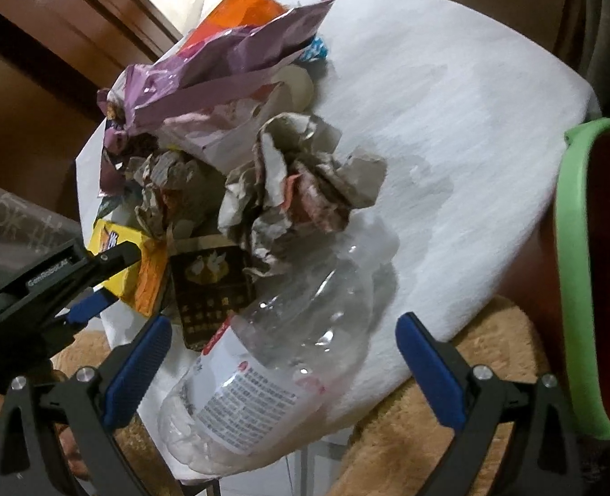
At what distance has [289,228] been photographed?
0.467ft

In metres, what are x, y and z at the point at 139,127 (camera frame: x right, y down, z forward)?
(-0.093, -0.068, 0.124)

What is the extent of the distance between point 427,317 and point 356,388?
63mm

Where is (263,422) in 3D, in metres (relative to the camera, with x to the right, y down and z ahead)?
(-0.019, 0.087, 0.117)

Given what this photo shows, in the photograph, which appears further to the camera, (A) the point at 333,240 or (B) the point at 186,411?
(A) the point at 333,240

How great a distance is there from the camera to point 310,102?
224 mm

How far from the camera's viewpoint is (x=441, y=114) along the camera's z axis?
0.181m

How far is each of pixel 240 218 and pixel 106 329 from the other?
241mm

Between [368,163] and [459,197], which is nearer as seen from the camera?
[368,163]

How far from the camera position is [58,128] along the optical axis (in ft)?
1.091

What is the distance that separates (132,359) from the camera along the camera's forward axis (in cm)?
7.4

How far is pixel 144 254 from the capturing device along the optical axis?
17.9 cm

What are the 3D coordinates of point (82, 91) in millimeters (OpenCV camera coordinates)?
(-471, -336, 370)

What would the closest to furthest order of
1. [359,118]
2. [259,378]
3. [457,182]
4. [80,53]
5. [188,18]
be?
[259,378]
[457,182]
[359,118]
[80,53]
[188,18]

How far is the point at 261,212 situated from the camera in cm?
14.3

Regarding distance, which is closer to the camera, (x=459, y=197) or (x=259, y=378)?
(x=259, y=378)

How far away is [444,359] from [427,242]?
102 mm

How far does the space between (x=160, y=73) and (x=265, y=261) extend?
129 mm

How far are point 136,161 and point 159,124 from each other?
0.259ft

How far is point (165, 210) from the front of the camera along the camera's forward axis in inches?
7.05

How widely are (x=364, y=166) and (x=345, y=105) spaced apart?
0.404ft

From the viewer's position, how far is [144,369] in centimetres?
8.0

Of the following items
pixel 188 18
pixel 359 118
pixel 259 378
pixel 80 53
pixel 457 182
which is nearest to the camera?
pixel 259 378
